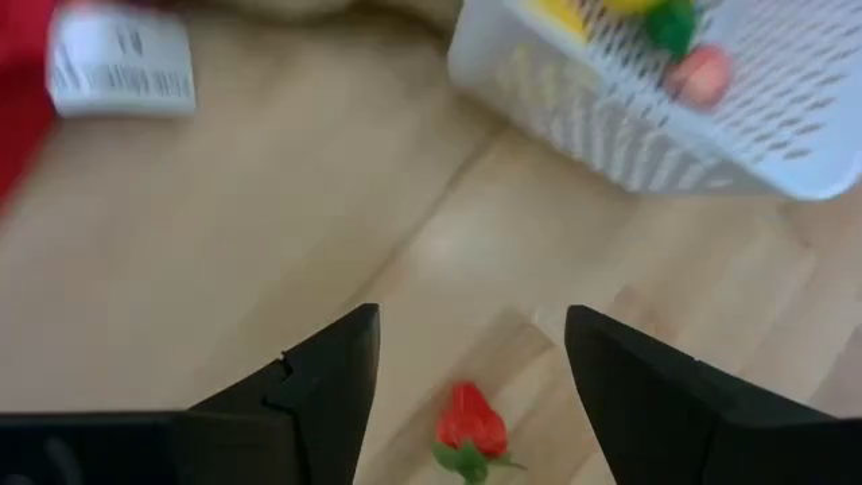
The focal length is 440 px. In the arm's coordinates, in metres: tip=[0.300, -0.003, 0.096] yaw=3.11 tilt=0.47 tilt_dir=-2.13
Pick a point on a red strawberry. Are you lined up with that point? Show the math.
Red strawberry: pixel (469, 423)
Spot straight below the gripper: (397, 296)
Gap right in the image: about 0.032 m
Gap up in the image: about -0.061 m
Image right, in the arm's axes = (cos(yaw), sin(yaw)) = (cos(3.11), sin(3.11)) = (-1.000, 0.032)
Image up, in the arm's axes = (-sin(yaw), cos(yaw)) = (-0.032, -1.000)
Move = gap right * image right + gap up * image up = 0.032 * (-1.000, 0.032) + (-0.061) * (-0.032, -1.000) = (-0.030, 0.062) m
New position = tip + move = (0.300, -0.003) + (-0.030, 0.062) = (0.270, 0.059) m
Length of the move = sqrt((-0.030)^2 + 0.062^2) = 0.069 m
Lined up (within 0.02 m)? 0.069 >= 0.02, so no
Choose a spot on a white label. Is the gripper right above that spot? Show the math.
White label: pixel (121, 74)
Spot straight below the gripper: (397, 296)
Gap right in the image: about -0.121 m
Gap up in the image: about 0.096 m
Image right, in the arm's axes = (cos(yaw), sin(yaw)) = (cos(3.11), sin(3.11)) = (-1.000, 0.032)
Image up, in the arm's axes = (-sin(yaw), cos(yaw)) = (-0.032, -1.000)
Move = gap right * image right + gap up * image up = -0.121 * (-1.000, 0.032) + 0.096 * (-0.032, -1.000) = (0.118, -0.100) m
New position = tip + move = (0.300, -0.003) + (0.118, -0.100) = (0.418, -0.103) m
Length of the move = sqrt(0.118^2 + (-0.100)^2) = 0.155 m
Lined up (within 0.02 m)? 0.155 >= 0.02, so no
